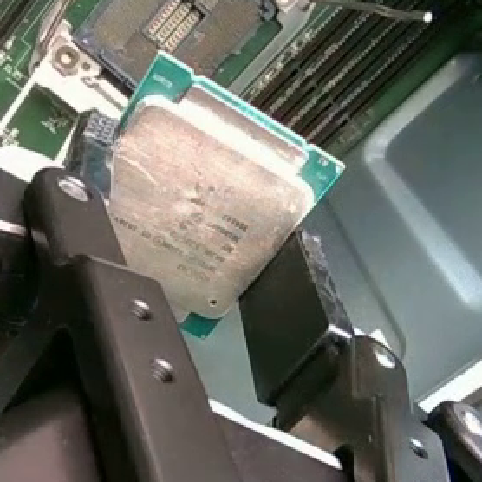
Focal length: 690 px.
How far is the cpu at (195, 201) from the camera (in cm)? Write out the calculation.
True size ≈ 4.3 cm
Endpoints: (113, 150), (274, 251)
Size in the image = √((274 - 113)² + (251 - 150)²) = 190 px
Distance = focal length × true size / size in the image = 690 × 4.3 / 190 = 15.6 cm
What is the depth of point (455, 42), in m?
0.268
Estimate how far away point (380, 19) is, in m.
0.261
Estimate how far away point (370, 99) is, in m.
0.279
